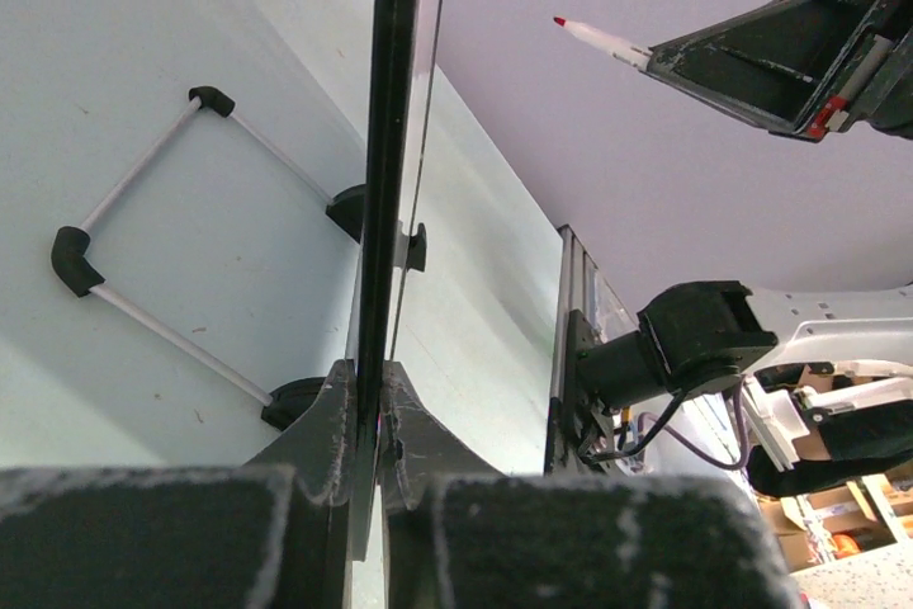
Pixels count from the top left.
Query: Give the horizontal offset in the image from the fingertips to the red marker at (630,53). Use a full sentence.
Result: The horizontal offset in the image from the tool tip to the red marker at (630,53) is 14.0 cm to the right.
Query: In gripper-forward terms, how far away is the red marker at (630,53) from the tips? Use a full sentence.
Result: The approach depth from the fingertips to the red marker at (630,53) is about 21.5 cm.
